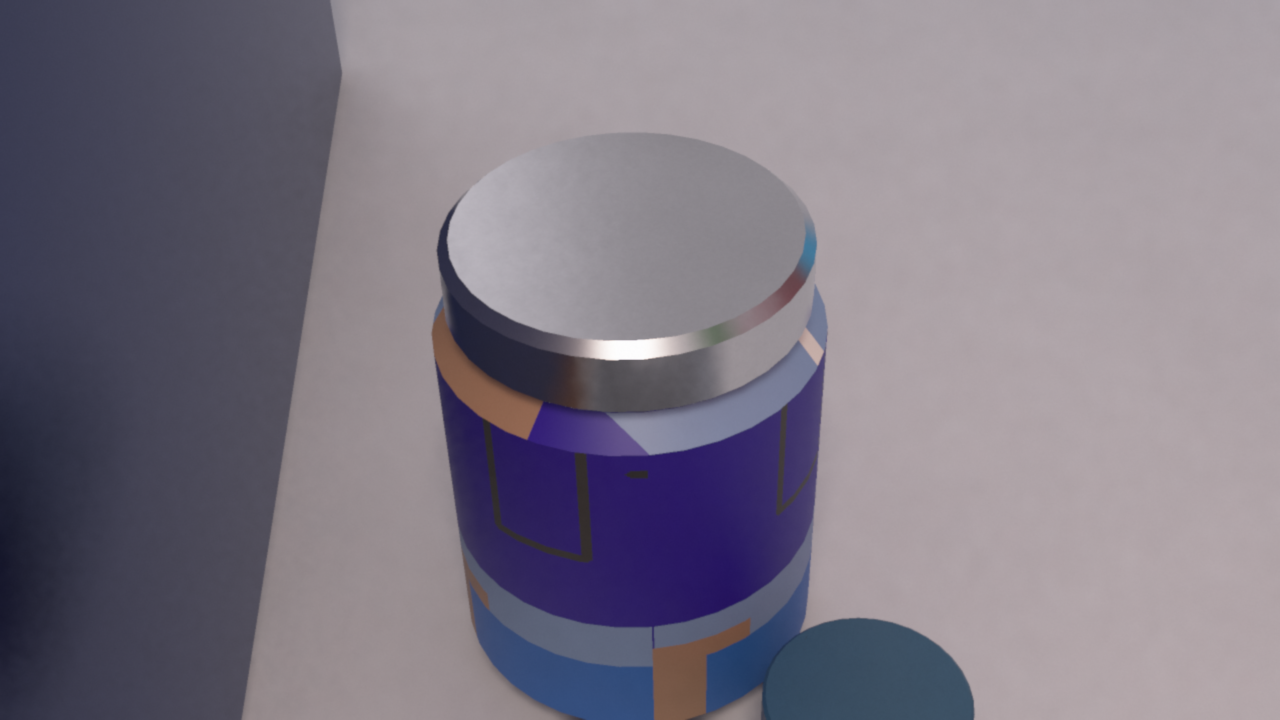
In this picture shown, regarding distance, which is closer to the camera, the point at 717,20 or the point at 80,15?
the point at 80,15

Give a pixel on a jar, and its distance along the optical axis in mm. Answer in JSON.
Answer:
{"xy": [632, 419], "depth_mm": 249}

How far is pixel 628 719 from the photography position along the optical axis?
11.55 inches

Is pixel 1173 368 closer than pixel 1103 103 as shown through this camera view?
Yes

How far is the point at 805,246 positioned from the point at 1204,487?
14.3 centimetres

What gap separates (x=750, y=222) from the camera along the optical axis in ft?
0.862

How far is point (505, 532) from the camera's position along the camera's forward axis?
0.272 meters

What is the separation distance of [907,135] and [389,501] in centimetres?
20.4

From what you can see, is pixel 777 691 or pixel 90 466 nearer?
pixel 90 466

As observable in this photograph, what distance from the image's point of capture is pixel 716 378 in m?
0.246

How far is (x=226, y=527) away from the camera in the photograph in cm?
30.0

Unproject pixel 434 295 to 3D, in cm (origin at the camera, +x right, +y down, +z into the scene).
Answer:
(-5.4, -1.7, 40.8)

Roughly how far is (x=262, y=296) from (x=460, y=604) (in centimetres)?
8.4

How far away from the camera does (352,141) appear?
0.467m

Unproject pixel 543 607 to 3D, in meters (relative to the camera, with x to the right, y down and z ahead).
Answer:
(-0.017, 0.045, 0.279)

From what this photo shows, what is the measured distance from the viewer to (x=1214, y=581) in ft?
1.071

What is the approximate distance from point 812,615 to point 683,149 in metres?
0.104

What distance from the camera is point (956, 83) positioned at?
0.486m
